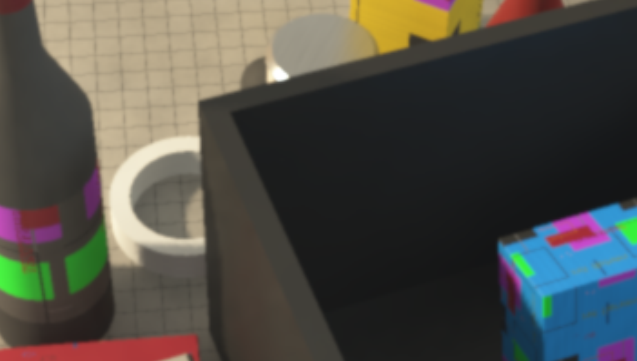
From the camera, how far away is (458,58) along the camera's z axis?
106.7 centimetres

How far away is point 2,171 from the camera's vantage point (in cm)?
105.0

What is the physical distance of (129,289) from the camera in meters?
1.226

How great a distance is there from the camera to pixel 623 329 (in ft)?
3.424

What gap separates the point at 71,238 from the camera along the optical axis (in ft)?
3.631

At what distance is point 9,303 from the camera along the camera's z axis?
1153 millimetres

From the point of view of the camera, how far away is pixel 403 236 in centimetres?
118.0

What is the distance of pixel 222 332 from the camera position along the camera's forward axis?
3.802 ft

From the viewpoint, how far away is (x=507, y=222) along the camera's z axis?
1210 millimetres
